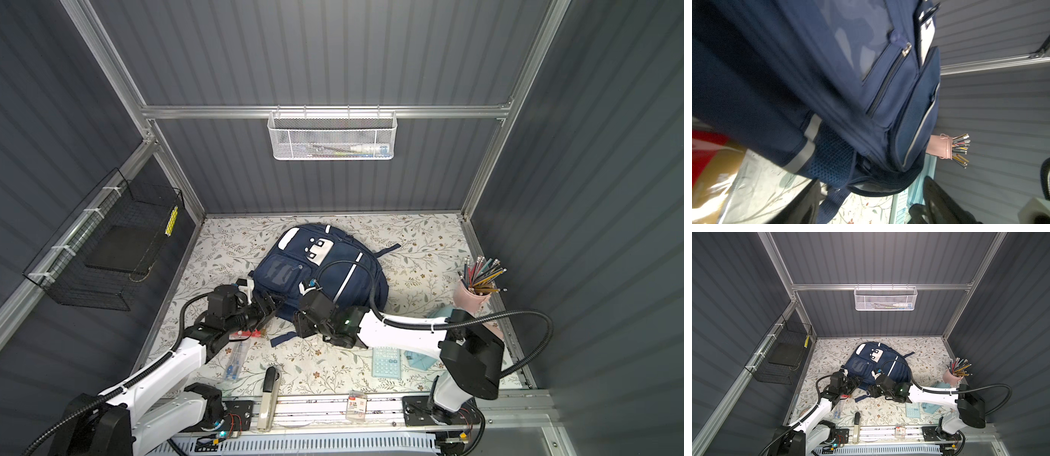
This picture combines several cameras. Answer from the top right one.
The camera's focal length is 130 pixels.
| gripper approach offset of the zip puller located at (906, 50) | 11cm |
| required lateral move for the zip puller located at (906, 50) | right |
